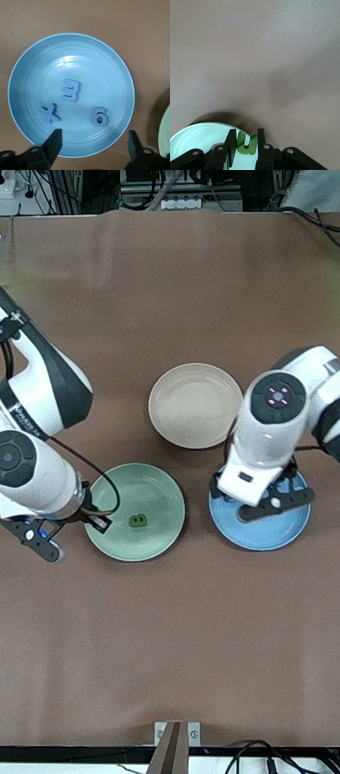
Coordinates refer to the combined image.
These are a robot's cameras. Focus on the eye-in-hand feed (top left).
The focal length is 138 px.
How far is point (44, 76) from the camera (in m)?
0.227
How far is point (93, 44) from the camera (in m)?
0.208
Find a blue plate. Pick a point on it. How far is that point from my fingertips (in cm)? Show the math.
Where the fingertips would meet: pixel (95, 138), depth ≈ 16.4 cm
Blue plate: pixel (25, 63), depth ≈ 20.7 cm
Forward = object depth - fingertip depth = 20.7 - 16.4 = 4.3 cm
Right of the fingertips ≈ -10.9 cm
Down from the fingertips ≈ -9.7 cm
Straight-line distance = √(forward² + right² + down²) = √(4.3² + (-10.9)² + (-9.7)²) = 15.2 cm
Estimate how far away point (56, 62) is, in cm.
22.6
